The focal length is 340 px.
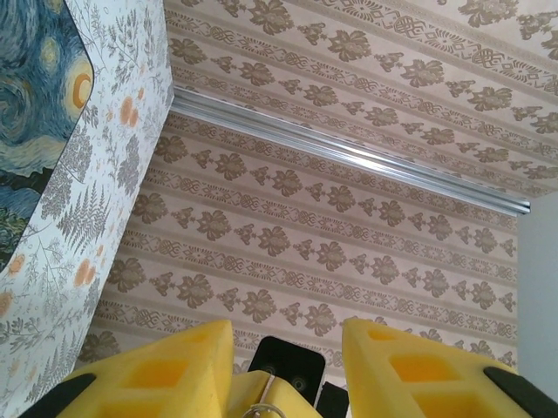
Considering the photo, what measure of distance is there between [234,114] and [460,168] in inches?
22.25

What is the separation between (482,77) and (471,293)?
1.720 ft

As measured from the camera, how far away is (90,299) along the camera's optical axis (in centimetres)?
54.2

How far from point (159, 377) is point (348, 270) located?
72.9 centimetres

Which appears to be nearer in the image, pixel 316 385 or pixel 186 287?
pixel 316 385

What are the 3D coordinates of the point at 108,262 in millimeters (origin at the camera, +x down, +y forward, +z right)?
(93, 590, -303)

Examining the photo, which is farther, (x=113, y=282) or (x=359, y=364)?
(x=113, y=282)

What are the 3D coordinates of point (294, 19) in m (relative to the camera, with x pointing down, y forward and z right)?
(-0.297, 0.527, 0.019)

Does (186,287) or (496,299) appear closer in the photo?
(186,287)

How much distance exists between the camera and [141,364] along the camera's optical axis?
0.227ft

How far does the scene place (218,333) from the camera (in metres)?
0.081

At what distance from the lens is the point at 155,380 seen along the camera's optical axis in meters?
0.073

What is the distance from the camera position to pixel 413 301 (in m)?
0.789

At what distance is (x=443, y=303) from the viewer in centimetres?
80.6

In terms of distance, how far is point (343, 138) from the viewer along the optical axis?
81.5 centimetres

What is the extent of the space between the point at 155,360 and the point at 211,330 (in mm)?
15

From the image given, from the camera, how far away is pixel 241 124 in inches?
31.08
